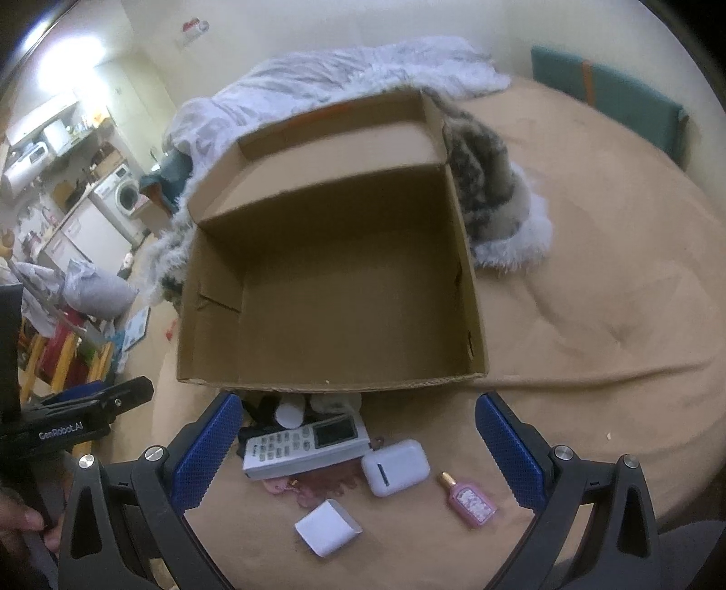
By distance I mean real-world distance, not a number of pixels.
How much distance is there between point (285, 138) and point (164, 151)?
652mm

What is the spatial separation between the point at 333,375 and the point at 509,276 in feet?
0.778

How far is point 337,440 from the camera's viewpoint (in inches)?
8.99

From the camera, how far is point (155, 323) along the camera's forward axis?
4.077 feet

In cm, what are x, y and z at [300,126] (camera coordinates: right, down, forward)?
(-8.9, -27.5, 33.6)

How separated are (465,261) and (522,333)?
4.93 inches

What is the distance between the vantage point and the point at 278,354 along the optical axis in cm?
32.2

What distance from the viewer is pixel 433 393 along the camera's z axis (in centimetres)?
25.6

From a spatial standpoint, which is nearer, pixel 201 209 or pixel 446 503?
pixel 446 503

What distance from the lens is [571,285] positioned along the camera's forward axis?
26.6cm

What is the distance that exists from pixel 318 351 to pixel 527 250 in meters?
0.272

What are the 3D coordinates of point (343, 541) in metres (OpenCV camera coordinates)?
(-0.015, 0.192, 0.178)

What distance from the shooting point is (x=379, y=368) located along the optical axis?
28.7 cm

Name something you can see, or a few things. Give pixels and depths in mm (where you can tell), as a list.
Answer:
- white earbud case (394, 467): 209 mm
- small pink perfume bottle (469, 497): 182 mm
- teal cushion (608, 95)
- white-capped bottle (290, 413): 247 mm
- empty open cardboard box (336, 290): 325 mm
- white duvet (344, 76): 998 mm

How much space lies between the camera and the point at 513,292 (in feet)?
0.949

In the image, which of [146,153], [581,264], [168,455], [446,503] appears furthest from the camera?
[146,153]

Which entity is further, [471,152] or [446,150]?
[471,152]

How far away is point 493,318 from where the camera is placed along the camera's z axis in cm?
28.1
